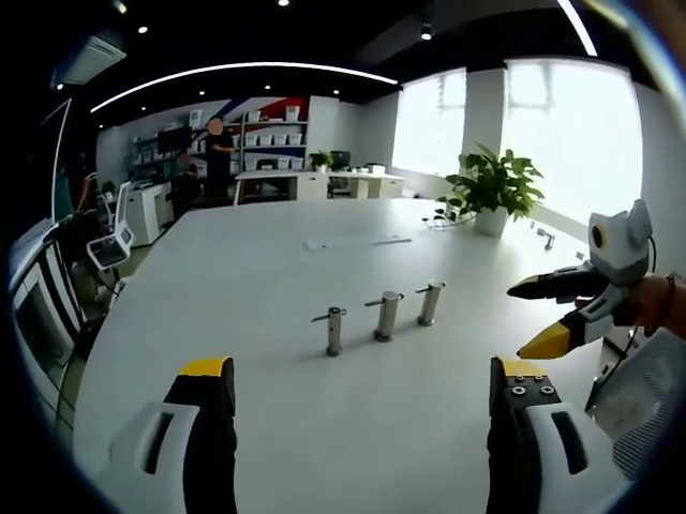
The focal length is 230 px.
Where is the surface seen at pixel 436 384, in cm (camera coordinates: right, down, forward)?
(8.8, 13.6, 21.0)

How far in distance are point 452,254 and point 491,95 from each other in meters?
2.892

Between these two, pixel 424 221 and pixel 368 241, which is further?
pixel 424 221

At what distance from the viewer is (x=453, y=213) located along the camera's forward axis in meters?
0.733

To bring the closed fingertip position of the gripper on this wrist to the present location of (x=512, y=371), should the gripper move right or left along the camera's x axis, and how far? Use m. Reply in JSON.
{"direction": "right", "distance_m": 0.065}

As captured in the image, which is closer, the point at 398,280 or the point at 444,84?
the point at 398,280

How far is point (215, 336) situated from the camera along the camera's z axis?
24.0 centimetres

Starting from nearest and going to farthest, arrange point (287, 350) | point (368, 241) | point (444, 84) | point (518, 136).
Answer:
point (287, 350), point (368, 241), point (518, 136), point (444, 84)

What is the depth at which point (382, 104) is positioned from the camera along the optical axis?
415.3 centimetres

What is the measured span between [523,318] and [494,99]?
3026 millimetres

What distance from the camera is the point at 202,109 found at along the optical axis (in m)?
3.354

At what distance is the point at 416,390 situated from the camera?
20.5cm

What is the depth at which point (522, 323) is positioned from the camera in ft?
0.996

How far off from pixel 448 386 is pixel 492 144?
2.989 metres

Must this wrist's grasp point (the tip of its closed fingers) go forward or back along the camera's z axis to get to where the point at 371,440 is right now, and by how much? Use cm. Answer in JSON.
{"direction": "forward", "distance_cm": 3.6}

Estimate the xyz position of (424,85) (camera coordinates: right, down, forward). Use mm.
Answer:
(1229, -3144, 3031)

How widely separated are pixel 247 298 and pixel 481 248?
2.130ft

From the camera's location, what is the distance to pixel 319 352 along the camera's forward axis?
0.247m

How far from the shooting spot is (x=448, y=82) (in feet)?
8.451

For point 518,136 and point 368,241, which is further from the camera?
point 518,136

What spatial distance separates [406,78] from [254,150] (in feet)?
11.480

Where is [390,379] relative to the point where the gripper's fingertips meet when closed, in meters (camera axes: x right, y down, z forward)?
(0.033, 0.070, 0.103)

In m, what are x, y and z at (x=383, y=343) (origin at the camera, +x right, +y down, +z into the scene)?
(0.033, 0.103, 0.269)

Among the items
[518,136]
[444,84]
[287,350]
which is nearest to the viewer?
[287,350]

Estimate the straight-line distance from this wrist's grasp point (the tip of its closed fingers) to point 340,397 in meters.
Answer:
0.111

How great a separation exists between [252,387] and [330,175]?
300.7 cm

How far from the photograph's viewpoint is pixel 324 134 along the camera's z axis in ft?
15.518
